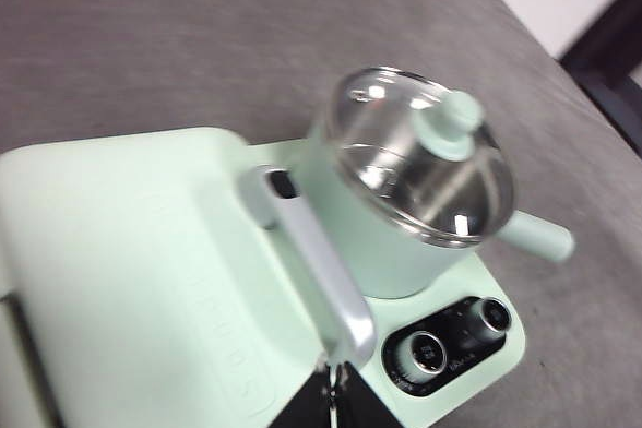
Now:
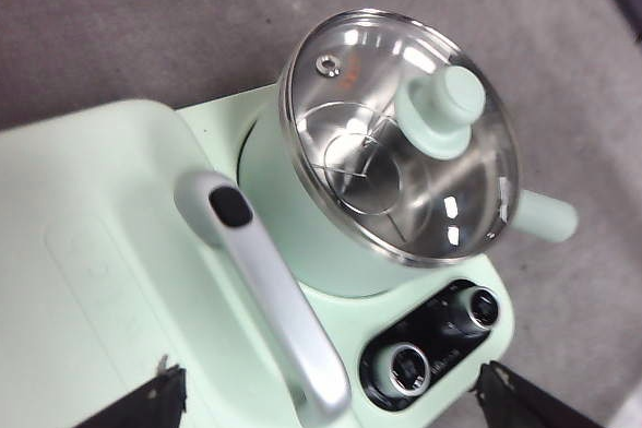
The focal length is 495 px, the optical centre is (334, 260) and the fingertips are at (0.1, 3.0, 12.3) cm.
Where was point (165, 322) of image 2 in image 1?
[224, 277]
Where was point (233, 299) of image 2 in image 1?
[278, 270]
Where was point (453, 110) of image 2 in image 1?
[457, 119]
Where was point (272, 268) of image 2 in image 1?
[315, 232]
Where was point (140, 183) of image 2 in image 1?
[211, 180]
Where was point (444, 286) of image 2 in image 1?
[459, 300]
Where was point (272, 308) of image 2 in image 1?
[315, 261]
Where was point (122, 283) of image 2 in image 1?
[196, 243]
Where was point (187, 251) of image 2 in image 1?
[244, 231]
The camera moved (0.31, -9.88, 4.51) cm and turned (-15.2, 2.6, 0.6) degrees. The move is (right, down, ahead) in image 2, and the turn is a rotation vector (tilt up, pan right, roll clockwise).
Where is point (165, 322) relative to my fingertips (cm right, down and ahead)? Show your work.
In image 1: (224, 277)
Lens distortion: small
Without the rotation = (224, 277) rotated by (15.2, -2.6, -0.6) degrees = (196, 144)
Shift in y = 144 - 322 = -178 px
Pixels from centre = 144 - 260 = -116 px
Depth = (focal length × move down - pixels from centre × move ahead) / shift = (495 × (-9.88) - (-116) × 4.51) / (-178) = (-4890.6 - (-523.16)) / (-178) = -4367.44 / (-178) = 24.5 cm
Right of the camera = (x - centre x) × depth / focal length = (165 - 334) × 24.5 / 495 = -8.4 cm
Down from the camera = (y - centre y) × depth / focal length = (322 - 260) × 24.5 / 495 = 3.1 cm
Offset = (right, down, depth) - fingertips = (-8.4, 3.1, 24.5) - (0.1, 3.0, 12.3) = (-8.5, 0.1, 12.2) cm
Between the fingers? no
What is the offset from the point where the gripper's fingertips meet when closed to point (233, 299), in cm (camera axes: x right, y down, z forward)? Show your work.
In image 1: (278, 270)
Lens distortion: small
Without the rotation = (278, 270) rotated by (15.2, -2.6, -0.6) degrees = (252, 137)
Shift in y = 137 - 299 = -162 px
Pixels from centre = 137 - 260 = -123 px
Depth = (focal length × move down - pixels from centre × move ahead) / shift = (495 × (-9.88) - (-123) × 4.51) / (-162) = (-4890.6 - (-554.73)) / (-162) = -4335.87 / (-162) = 26.8 cm
Right of the camera = (x - centre x) × depth / focal length = (233 - 334) × 26.8 / 495 = -5.5 cm
Down from the camera = (y - centre y) × depth / focal length = (299 - 260) × 26.8 / 495 = 2.1 cm
Offset = (right, down, depth) - fingertips = (-5.5, 2.1, 26.8) - (0.1, 3.0, 12.3) = (-5.6, -0.9, 14.5) cm
Between the fingers? no
